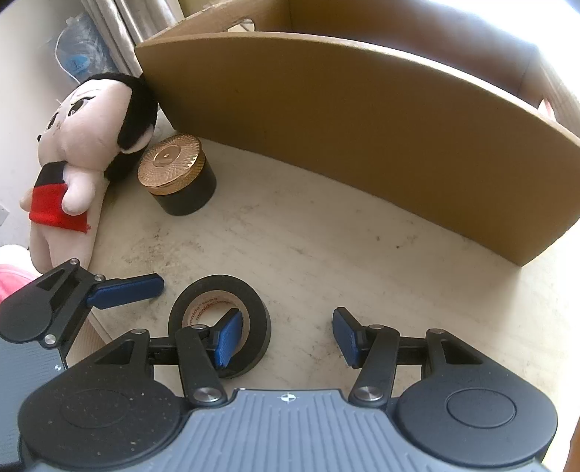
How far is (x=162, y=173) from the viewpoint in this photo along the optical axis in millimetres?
190

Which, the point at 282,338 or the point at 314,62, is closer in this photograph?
the point at 314,62

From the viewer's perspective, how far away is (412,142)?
14.3 cm

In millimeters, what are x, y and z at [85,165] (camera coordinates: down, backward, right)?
(-66, -189, -184)

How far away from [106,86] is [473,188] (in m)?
0.319

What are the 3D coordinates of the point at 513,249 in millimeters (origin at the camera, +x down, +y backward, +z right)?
(8, -150, 163)

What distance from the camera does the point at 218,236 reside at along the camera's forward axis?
20.3 centimetres

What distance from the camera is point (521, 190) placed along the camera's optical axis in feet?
0.373

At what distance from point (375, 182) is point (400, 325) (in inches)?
3.98

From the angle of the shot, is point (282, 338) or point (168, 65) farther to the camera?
point (168, 65)

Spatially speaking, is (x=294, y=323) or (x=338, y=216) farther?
(x=338, y=216)

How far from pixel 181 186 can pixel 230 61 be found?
0.101 meters

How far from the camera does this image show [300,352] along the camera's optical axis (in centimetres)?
15.7

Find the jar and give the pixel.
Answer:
(178,180)

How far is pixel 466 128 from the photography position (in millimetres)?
113

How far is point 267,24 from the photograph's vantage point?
12.16 inches

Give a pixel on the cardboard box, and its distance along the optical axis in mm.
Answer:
[365, 125], 154 mm

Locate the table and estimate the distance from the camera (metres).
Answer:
[328, 232], 0.193 metres

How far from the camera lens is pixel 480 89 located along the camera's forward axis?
9.1 centimetres

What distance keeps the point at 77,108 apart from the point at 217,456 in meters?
0.284
